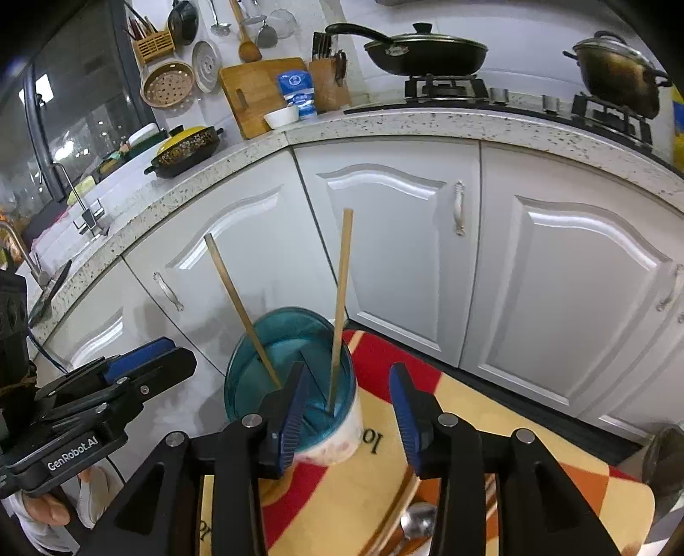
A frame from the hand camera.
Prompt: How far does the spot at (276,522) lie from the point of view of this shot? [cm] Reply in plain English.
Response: Measured from the camera, the spot at (276,522) is 21.2 cm away.

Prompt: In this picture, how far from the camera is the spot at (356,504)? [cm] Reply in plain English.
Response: From the lens, the spot at (356,504) is about 21.8 cm away.

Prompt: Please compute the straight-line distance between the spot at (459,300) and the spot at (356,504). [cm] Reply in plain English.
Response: Straight-line distance, the spot at (459,300) to the spot at (356,504): 49.6 cm.

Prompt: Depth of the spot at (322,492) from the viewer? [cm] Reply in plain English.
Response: The spot at (322,492) lies at roughly 23.4 cm from the camera.

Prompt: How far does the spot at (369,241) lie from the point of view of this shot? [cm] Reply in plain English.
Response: Seen from the camera, the spot at (369,241) lies at a depth of 64.9 cm.

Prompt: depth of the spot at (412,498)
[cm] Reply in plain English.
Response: The z-distance from the camera to the spot at (412,498) is 20.9 cm.

